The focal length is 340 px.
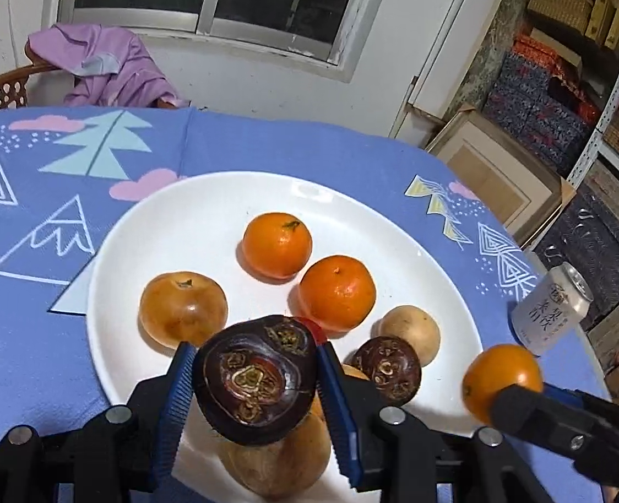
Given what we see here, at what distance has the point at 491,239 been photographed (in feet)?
1.464

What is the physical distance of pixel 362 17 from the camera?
111.7 centimetres

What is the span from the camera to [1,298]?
0.463ft

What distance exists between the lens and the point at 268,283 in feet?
0.747

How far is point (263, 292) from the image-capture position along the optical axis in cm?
22.1

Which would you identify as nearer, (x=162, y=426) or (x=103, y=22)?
(x=162, y=426)

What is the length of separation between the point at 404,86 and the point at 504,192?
1.979ft

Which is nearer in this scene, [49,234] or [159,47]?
[49,234]

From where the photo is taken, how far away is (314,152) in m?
0.413

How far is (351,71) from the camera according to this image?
1.219 meters

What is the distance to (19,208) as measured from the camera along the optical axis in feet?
0.628

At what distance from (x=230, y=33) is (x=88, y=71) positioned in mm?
605

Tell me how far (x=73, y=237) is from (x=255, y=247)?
13.1cm

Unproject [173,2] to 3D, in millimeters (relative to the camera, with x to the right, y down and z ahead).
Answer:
(-451, -933, 925)

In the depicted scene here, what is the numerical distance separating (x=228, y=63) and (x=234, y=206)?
104.5 cm

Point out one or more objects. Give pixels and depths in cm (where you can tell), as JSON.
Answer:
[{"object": "amber fruit", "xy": [183, 310], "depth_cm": 14.5}, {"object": "dark purple-brown fruit", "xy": [258, 379], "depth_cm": 9.7}, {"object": "orange fruit", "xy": [499, 379], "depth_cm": 11.2}, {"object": "tan fruit", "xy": [276, 456], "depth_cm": 10.9}, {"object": "drink can", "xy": [549, 310]}, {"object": "white plate", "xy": [205, 214], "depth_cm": 23.7}]

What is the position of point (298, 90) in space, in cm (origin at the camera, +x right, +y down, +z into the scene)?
(-2.3, -62.1, 120.4)

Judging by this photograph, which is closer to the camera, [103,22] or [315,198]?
[315,198]
